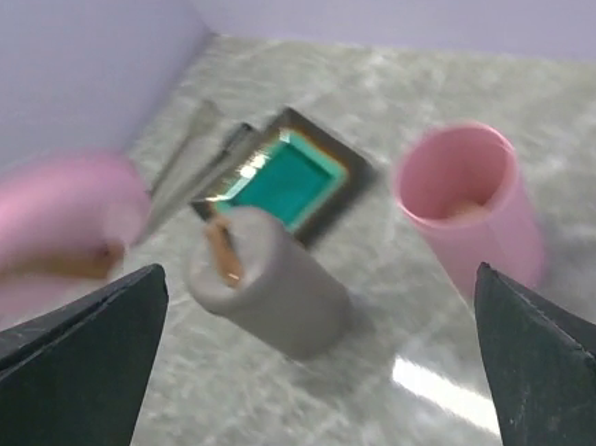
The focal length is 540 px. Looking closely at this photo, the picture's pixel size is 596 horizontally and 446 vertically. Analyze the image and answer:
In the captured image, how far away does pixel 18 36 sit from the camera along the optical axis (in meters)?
0.879

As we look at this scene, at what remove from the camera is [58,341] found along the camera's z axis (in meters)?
0.096

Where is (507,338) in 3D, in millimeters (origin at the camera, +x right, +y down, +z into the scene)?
(46, 25, 117)

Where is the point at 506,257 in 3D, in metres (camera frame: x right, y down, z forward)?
(0.181, 0.030, 0.458)

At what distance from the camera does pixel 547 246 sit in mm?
529

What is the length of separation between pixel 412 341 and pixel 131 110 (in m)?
0.734

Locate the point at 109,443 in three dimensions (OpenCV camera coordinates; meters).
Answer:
(-0.039, 0.046, 0.116)

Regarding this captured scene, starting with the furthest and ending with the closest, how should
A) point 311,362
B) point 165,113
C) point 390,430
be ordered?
point 165,113 > point 311,362 > point 390,430

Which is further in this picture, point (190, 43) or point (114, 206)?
point (190, 43)

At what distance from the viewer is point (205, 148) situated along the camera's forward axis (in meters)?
0.900

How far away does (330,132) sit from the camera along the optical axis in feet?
2.425

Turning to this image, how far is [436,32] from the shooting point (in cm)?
73.5

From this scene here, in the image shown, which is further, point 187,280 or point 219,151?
point 219,151

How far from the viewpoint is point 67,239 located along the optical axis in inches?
10.24

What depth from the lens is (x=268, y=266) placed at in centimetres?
48.4

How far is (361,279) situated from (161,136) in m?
0.535

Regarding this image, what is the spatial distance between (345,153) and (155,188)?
1.197 feet

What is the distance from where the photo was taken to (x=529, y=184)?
0.574 meters

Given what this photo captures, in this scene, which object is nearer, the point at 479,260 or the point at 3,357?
the point at 3,357

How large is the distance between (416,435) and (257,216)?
0.835 ft

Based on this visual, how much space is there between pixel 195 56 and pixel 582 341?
1.091 meters

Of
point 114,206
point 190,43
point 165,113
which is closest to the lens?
point 114,206

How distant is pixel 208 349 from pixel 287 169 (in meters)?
0.263
